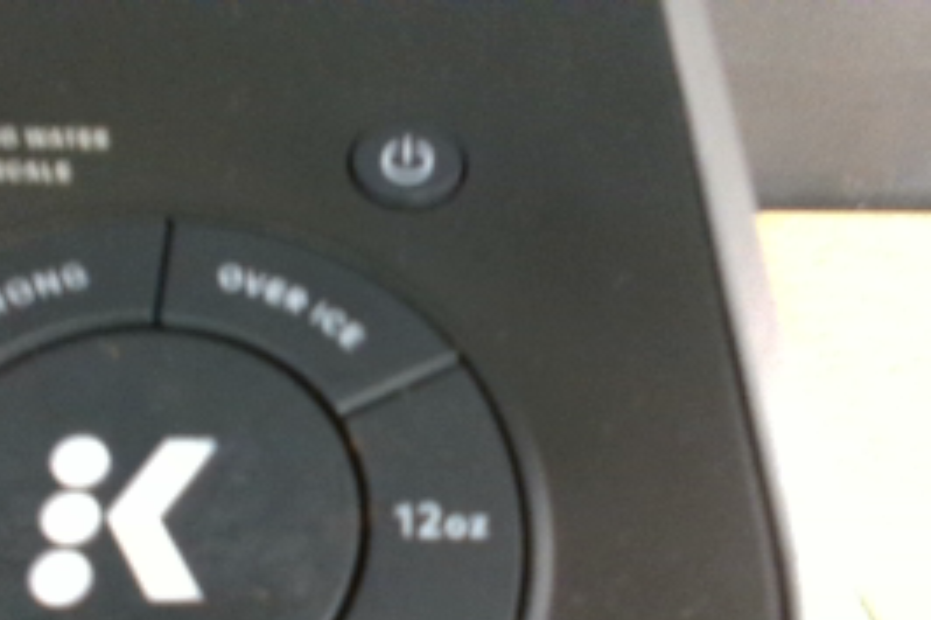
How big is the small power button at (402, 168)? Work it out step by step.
True span ~ 1.1 cm
Edges: (355, 168), (463, 168)
Span in pixels = 463 - 355 = 108 px
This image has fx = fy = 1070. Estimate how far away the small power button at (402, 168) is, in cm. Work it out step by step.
Depth = focal length * true span / span in pixels = 1070 * 1.1 / 108 = 10.9 cm
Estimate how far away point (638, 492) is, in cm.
9.2
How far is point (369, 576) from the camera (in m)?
0.086
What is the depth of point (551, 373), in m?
0.098
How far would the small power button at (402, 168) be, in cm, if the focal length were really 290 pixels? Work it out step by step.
Depth = focal length * true span / span in pixels = 290 * 1.1 / 108 = 3.0 cm
